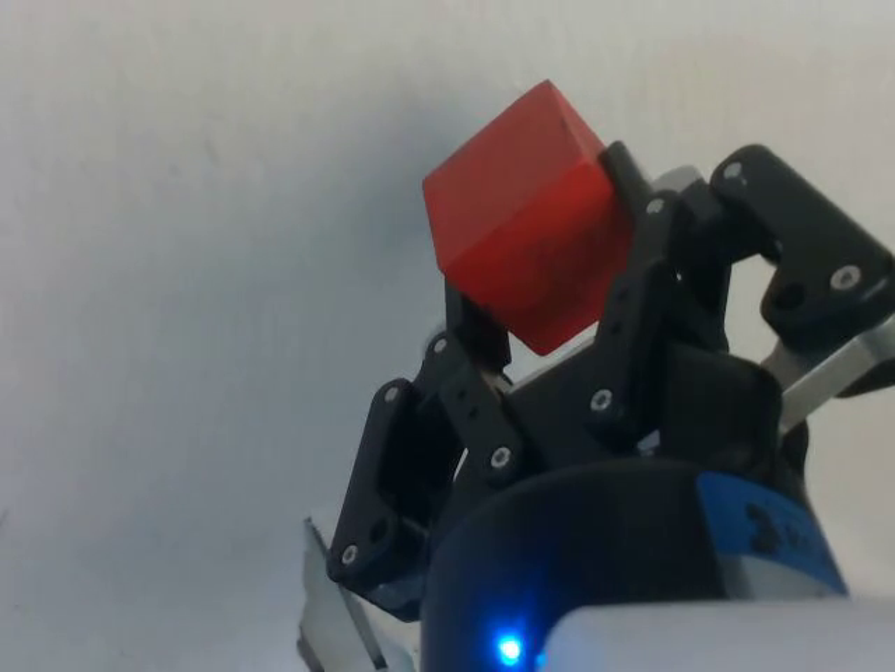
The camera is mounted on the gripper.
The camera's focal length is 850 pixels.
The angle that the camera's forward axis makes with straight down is 36°.
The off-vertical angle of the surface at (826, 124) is 90°.
